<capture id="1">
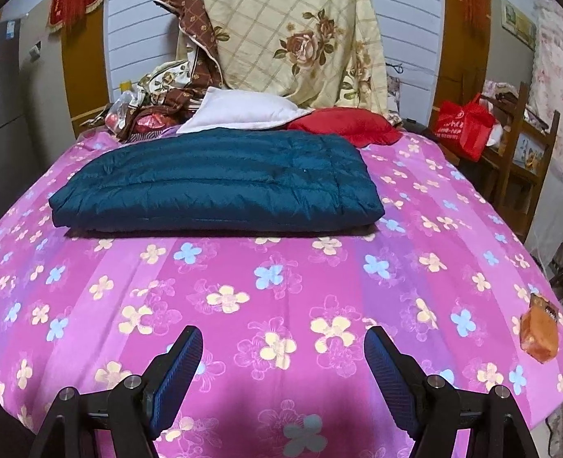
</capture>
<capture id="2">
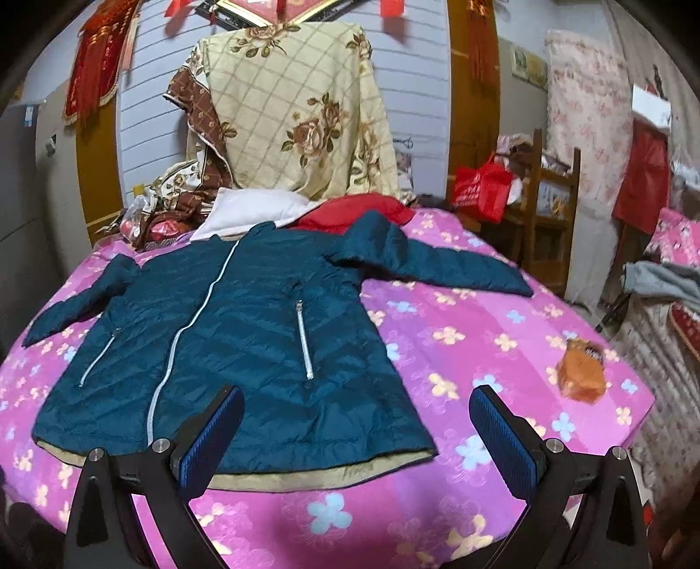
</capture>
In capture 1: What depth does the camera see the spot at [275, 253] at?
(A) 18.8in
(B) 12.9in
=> (B)
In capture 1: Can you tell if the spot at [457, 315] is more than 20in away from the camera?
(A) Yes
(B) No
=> (B)
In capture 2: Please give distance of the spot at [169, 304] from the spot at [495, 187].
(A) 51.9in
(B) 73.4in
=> (A)
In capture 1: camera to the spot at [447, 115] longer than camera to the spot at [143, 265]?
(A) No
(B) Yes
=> (B)
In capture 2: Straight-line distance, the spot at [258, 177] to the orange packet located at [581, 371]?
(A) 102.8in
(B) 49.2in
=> (B)
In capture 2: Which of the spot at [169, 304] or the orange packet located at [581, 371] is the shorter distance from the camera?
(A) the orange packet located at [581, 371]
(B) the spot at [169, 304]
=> (A)
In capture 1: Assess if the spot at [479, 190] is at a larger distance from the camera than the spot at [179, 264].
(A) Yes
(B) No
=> (A)
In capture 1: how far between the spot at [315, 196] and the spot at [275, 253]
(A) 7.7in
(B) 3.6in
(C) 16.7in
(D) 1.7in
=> (B)
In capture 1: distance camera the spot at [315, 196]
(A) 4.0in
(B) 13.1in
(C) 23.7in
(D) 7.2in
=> (B)
